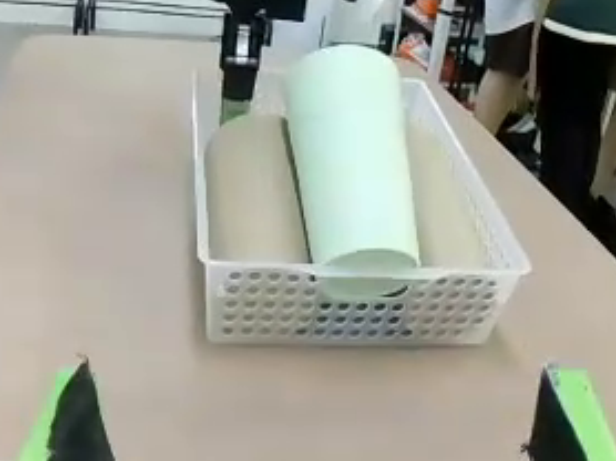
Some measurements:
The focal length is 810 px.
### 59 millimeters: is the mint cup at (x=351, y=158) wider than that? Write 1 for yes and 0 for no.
1

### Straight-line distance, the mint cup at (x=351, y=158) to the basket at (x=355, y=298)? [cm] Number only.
8.8

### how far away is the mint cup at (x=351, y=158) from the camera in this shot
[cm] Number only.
50.8

